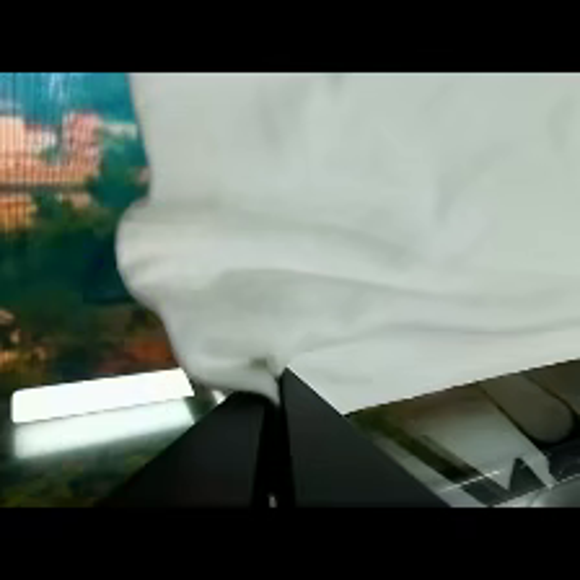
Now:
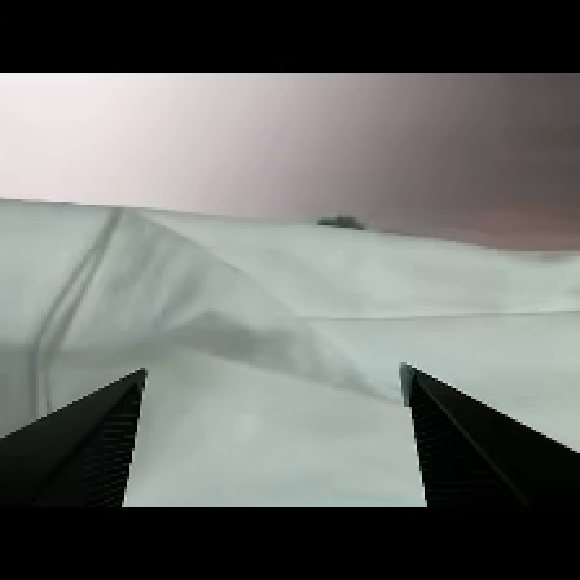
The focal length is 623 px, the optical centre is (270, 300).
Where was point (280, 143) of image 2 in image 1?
out of view
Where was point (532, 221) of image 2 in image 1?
out of view
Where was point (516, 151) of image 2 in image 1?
out of view
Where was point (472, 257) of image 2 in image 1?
out of view
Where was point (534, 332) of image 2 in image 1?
out of view
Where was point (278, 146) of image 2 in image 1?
out of view
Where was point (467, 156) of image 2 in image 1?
out of view
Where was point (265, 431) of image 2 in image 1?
out of view
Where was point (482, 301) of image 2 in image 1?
out of view
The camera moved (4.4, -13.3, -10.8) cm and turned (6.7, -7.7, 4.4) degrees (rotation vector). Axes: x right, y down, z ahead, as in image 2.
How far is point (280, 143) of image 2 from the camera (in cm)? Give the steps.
In image 1: out of view, so can't triangulate
Depth by eye ≈ 21.3 cm
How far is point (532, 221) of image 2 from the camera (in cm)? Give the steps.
In image 1: out of view, so can't triangulate
Depth by eye ≈ 26.6 cm
